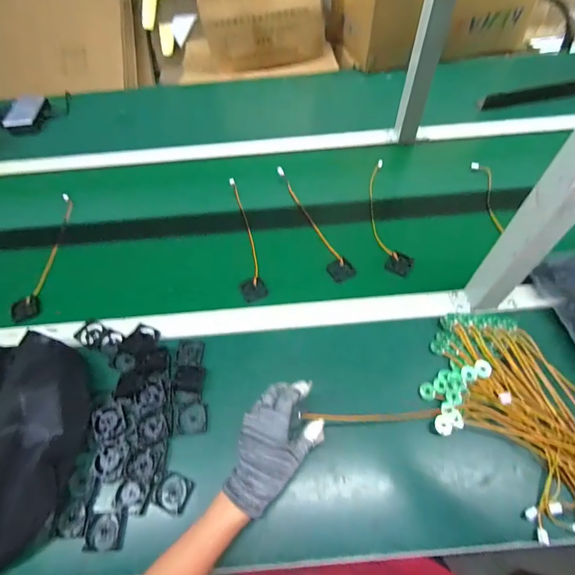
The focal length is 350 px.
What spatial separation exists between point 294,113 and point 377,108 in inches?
10.08

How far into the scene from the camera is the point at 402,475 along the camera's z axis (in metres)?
0.447

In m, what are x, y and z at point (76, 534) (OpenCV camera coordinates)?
(-0.253, 0.297, 0.421)

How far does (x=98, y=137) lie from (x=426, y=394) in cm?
109.2

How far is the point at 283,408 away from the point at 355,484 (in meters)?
0.144

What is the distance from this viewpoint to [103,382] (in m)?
0.503

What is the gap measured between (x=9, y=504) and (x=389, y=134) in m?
0.915

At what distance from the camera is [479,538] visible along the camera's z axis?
0.410 meters

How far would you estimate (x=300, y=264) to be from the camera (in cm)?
74.6

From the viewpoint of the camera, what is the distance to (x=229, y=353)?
54.5cm

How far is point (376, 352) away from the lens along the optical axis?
0.555 meters

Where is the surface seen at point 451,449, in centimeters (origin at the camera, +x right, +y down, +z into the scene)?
(21.3, 21.0, 45.5)

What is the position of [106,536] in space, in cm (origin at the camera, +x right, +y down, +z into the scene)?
(-22.0, 30.2, 42.4)

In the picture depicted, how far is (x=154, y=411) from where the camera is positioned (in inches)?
19.04

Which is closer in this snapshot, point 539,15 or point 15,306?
point 15,306

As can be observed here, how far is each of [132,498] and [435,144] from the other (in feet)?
2.776

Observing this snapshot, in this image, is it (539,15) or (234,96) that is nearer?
(234,96)

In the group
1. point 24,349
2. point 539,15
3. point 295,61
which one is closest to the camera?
point 24,349

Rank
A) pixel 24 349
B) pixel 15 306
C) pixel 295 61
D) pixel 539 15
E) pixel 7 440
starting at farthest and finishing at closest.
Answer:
pixel 539 15 > pixel 295 61 > pixel 15 306 > pixel 24 349 > pixel 7 440

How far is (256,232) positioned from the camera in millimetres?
742

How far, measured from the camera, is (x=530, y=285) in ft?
1.868

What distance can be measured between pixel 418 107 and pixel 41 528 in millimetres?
920
